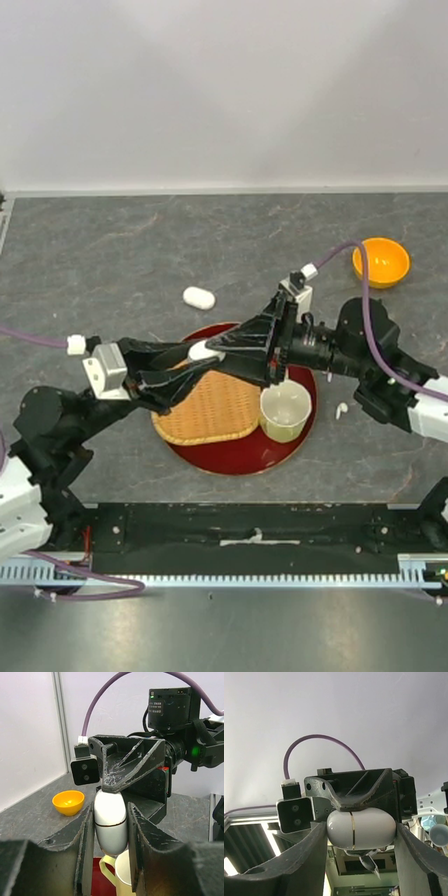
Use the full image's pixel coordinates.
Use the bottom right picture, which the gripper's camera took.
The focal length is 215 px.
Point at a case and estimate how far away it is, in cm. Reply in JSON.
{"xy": [360, 826], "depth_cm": 13.2}
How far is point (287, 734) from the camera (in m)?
0.675
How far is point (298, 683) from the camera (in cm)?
59.4
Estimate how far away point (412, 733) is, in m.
0.680
